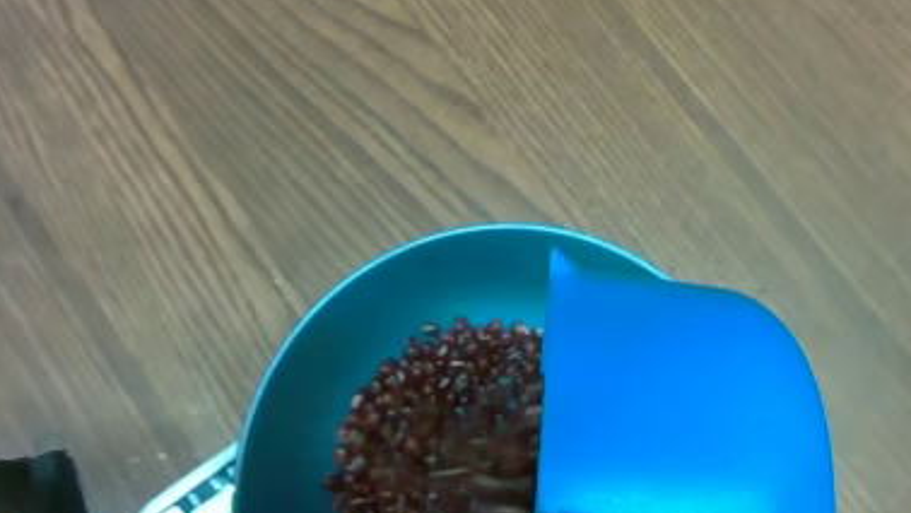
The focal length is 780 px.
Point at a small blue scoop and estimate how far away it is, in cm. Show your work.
Position in the image: (685, 475)
Edges: (540, 487), (833, 502)
Apparent size = sqrt((833 - 540)^2 + (502 - 487)^2) = 293 px
Actual size ≈ 3.9 cm
Depth = focal length * actual size / apparent size = 780 * 3.9 / 293 = 10.4 cm
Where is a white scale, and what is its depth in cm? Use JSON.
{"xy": [186, 511], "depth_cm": 31.2}
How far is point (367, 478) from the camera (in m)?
0.286
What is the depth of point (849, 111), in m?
0.393
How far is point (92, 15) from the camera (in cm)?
36.7
